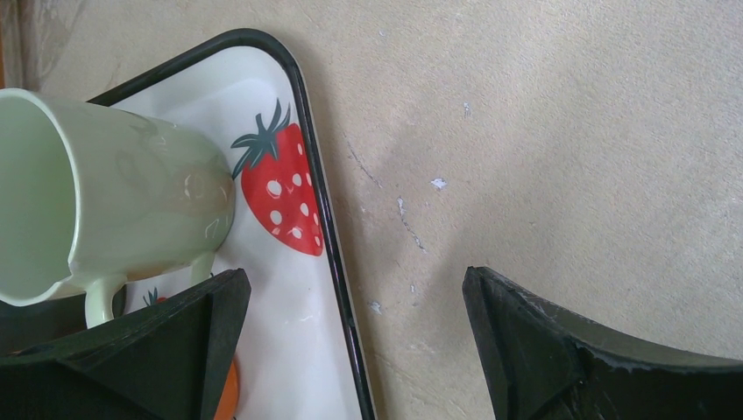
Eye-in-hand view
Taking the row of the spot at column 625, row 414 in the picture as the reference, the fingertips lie above it.
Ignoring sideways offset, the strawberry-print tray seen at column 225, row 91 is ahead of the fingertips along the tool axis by 5 inches.
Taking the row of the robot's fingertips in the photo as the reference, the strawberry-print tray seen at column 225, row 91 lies above it.
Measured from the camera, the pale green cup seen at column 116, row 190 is 6 inches away.
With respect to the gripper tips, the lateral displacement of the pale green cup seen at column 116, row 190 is 4 inches to the left.
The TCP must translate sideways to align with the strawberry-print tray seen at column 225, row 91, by 3 inches to the left.
